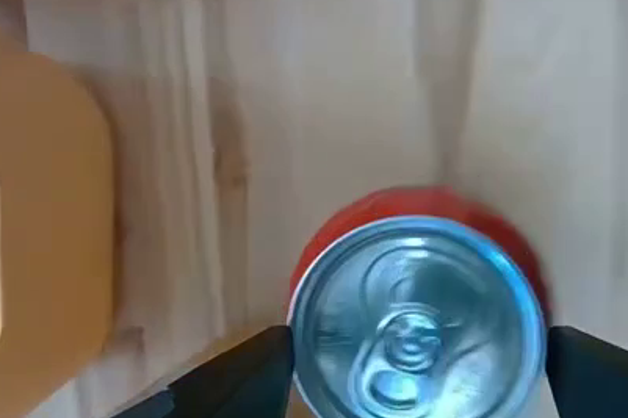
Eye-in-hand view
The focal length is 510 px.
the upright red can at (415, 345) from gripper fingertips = 0.5 centimetres.
